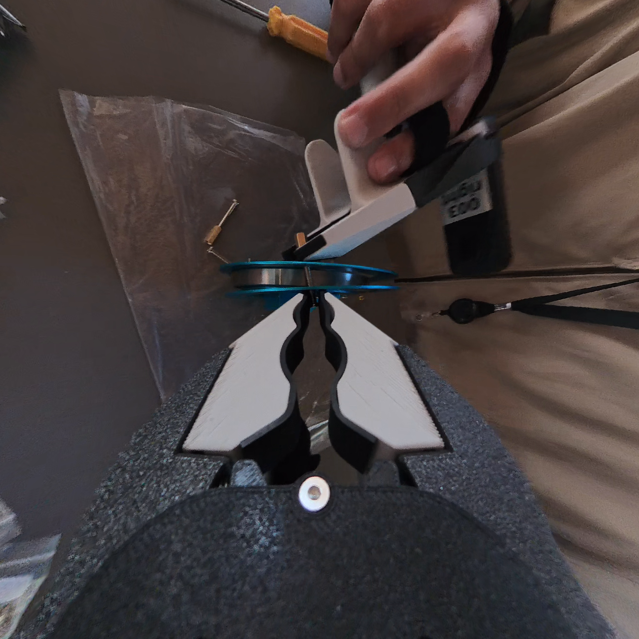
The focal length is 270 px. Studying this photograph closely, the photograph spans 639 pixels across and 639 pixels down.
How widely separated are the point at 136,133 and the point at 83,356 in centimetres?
15.2

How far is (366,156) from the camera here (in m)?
0.14

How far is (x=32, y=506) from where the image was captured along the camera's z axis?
0.522 feet

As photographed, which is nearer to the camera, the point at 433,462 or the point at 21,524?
the point at 433,462

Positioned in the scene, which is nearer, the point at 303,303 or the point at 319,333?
the point at 303,303

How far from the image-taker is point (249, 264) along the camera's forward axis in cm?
14.0

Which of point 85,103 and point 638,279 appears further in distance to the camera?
point 638,279

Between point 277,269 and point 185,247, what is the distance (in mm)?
102

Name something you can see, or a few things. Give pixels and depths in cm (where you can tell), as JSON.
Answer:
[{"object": "orange-handled screwdriver", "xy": [298, 32], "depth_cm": 23.1}, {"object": "thin screw", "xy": [308, 277], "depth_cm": 13.8}, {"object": "loose brass standoff", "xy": [214, 236], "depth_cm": 20.6}, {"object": "clear plastic bag", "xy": [171, 171]}, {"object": "blue two-disc assembly", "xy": [363, 272], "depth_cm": 15.1}]

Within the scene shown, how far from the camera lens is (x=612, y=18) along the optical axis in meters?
0.22

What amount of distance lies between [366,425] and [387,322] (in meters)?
0.26

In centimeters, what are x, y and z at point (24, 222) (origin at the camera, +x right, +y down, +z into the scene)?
(-17.0, -5.6, 15.5)

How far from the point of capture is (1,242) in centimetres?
15.0

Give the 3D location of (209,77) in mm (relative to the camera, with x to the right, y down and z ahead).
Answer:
(-84, -186, 207)

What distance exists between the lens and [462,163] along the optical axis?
0.14 metres

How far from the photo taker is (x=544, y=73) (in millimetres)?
262

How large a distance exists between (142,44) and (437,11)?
0.19 metres

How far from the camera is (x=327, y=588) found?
41 mm
